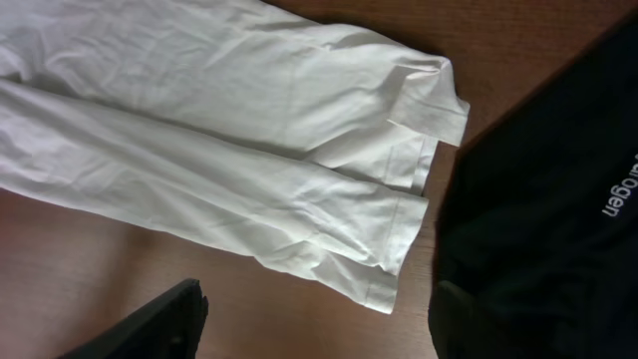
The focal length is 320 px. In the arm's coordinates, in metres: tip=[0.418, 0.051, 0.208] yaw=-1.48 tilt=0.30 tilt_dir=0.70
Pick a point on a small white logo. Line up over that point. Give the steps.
Small white logo: pixel (621, 190)
Going straight down, the gripper lands at: (356, 174)
Error right in the image ≈ 0.208 m
Error up in the image ≈ -0.002 m
Image right, in the arm's axes = (cos(yaw), sin(yaw)) = (cos(-1.48), sin(-1.48)) = (0.091, -0.996)
Image up, in the arm's axes = (-sin(yaw), cos(yaw)) = (0.996, 0.091)
Move = error right * image right + error up * image up = 0.208 * (0.091, -0.996) + (-0.002) * (0.996, 0.091) = (0.017, -0.207) m
New position = tip + move = (0.418, 0.051) + (0.017, -0.207) = (0.435, -0.156) m
Length of the move = sqrt(0.017^2 + (-0.207)^2) = 0.208 m
Lined up already (within 0.02 m)? 0.208 >= 0.02, so no
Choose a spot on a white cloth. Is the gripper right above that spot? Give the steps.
White cloth: pixel (213, 99)
Going straight down, the gripper lands at: (356, 174)
Error right in the image ≈ -0.141 m
Error up in the image ≈ 0.069 m
Image right, in the arm's axes = (cos(yaw), sin(yaw)) = (cos(-1.48), sin(-1.48)) = (0.091, -0.996)
Image up, in the arm's axes = (-sin(yaw), cos(yaw)) = (0.996, 0.091)
Move = error right * image right + error up * image up = -0.141 * (0.091, -0.996) + 0.069 * (0.996, 0.091) = (0.056, 0.147) m
New position = tip + move = (0.418, 0.051) + (0.056, 0.147) = (0.474, 0.198) m
Length of the move = sqrt(0.056^2 + 0.147^2) = 0.157 m
Lined up (within 0.02 m)? 0.157 >= 0.02, so no
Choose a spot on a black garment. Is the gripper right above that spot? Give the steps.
Black garment: pixel (536, 254)
Going straight down, the gripper lands at: (356, 174)
Error right in the image ≈ 0.155 m
Error up in the image ≈ -0.060 m
Image right, in the arm's axes = (cos(yaw), sin(yaw)) = (cos(-1.48), sin(-1.48)) = (0.091, -0.996)
Image up, in the arm's axes = (-sin(yaw), cos(yaw)) = (0.996, 0.091)
Move = error right * image right + error up * image up = 0.155 * (0.091, -0.996) + (-0.060) * (0.996, 0.091) = (-0.046, -0.160) m
New position = tip + move = (0.418, 0.051) + (-0.046, -0.160) = (0.372, -0.109) m
Length of the move = sqrt((-0.046)^2 + (-0.160)^2) = 0.166 m
Lined up (within 0.02 m)? 0.166 >= 0.02, so no
